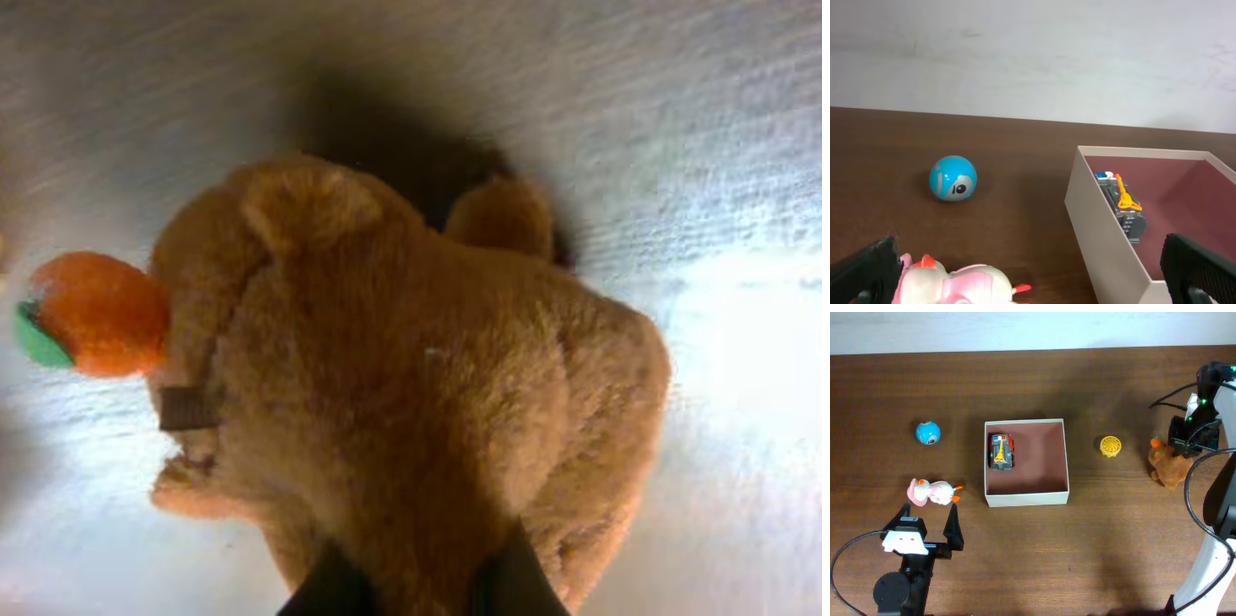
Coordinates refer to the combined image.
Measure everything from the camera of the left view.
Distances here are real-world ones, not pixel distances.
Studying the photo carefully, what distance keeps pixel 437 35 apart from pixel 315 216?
0.06 metres

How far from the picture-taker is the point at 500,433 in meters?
0.07

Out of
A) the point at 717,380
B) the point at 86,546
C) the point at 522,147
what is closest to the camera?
the point at 522,147

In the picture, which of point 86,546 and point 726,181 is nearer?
point 726,181

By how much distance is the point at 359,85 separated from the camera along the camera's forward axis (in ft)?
0.41

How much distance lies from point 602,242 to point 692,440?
83 millimetres

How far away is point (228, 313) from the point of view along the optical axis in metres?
0.08

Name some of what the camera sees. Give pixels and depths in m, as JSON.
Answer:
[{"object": "stuffed bear", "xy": [411, 394], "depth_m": 0.072}]

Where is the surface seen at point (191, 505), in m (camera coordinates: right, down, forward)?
(-0.036, 0.033, 0.091)

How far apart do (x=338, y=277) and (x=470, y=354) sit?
21mm

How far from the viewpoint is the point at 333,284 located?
7.8cm

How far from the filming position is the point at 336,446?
71 mm

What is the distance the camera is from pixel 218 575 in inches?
9.60

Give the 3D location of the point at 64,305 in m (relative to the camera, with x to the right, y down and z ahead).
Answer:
(-0.052, 0.000, 0.082)

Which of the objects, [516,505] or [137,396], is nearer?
[516,505]

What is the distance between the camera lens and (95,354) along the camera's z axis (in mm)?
83

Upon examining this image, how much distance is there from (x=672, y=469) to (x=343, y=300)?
16.0 centimetres

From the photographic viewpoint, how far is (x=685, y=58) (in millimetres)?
119
